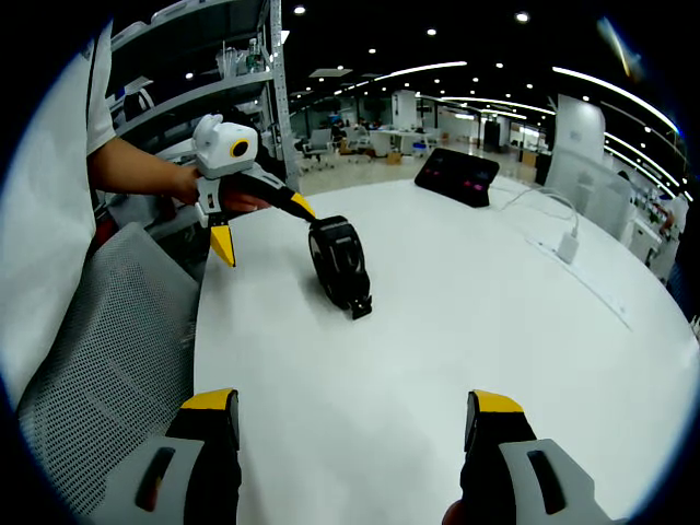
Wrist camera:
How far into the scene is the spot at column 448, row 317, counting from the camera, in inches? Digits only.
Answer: 9.4
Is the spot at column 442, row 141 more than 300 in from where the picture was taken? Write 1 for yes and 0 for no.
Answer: 0
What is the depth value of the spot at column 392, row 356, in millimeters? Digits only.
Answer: 206
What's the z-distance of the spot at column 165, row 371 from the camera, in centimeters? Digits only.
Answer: 17.8
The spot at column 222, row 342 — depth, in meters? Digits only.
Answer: 0.230
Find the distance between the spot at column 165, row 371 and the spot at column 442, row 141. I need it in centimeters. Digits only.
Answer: 592.4
